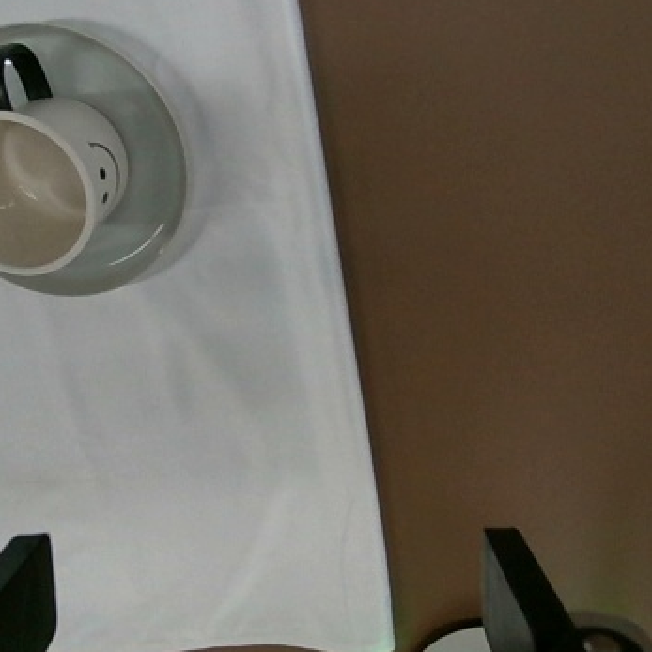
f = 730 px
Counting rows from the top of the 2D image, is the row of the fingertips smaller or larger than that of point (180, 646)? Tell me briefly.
The row number is smaller for the fingertips.
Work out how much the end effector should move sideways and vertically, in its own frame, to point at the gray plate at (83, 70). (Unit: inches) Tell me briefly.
You'd move 5.3 inches left and 6.2 inches up.
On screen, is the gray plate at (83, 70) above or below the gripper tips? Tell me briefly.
The gray plate at (83, 70) appears above the gripper tips in the shot.
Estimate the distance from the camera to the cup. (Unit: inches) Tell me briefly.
It's roughly 19.4 inches from the lens.
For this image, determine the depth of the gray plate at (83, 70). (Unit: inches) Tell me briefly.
The depth is 18.2 inches.
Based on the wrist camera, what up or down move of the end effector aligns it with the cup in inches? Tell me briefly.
Around 3.4 inches up, I think.
